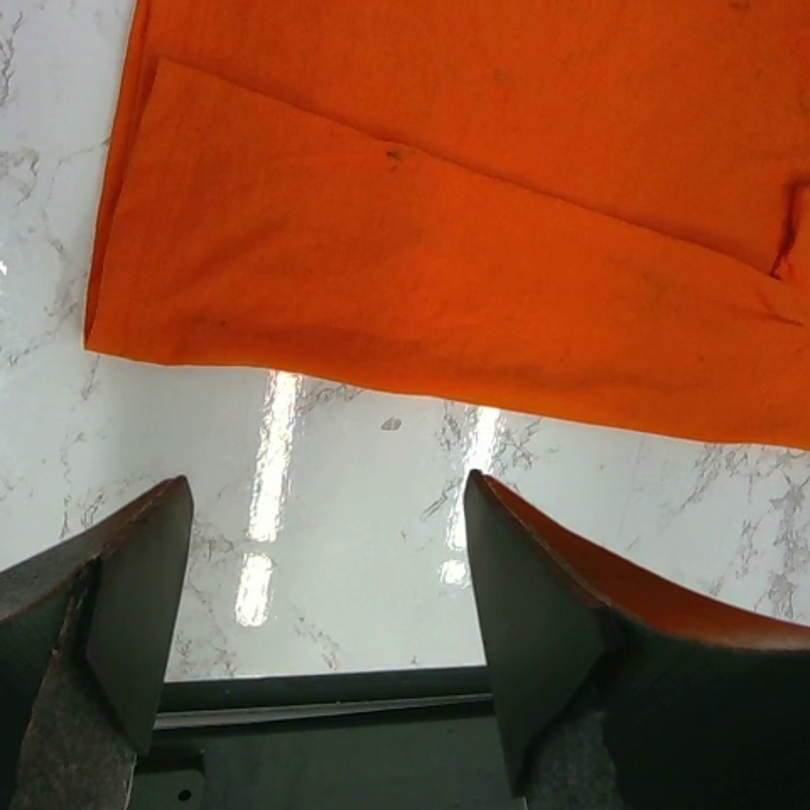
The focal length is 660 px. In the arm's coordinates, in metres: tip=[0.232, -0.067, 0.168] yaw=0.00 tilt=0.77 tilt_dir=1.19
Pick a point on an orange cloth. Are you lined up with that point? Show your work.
Orange cloth: at (567, 210)
Where the gripper would land if lowered straight down: (206, 389)
Error right in the picture: about 0.185 m
Error up in the picture: about 0.084 m
Picture right, in the arm's axes = (cos(yaw), sin(yaw)) = (cos(0.00), sin(0.00)) = (1.000, 0.000)
Picture up, in the arm's axes = (-sin(yaw), cos(yaw)) = (0.000, 1.000)
Move = error right * picture right + error up * picture up = 0.185 * (1.000, 0.000) + 0.084 * (0.000, 1.000) = (0.185, 0.084) m
Goal = tip + move = (0.232, -0.067) + (0.185, 0.084) = (0.417, 0.017) m
Distance to move = sqrt(0.185^2 + 0.084^2) = 0.203 m
Lined up (within 0.02 m)? 0.203 >= 0.02, so no
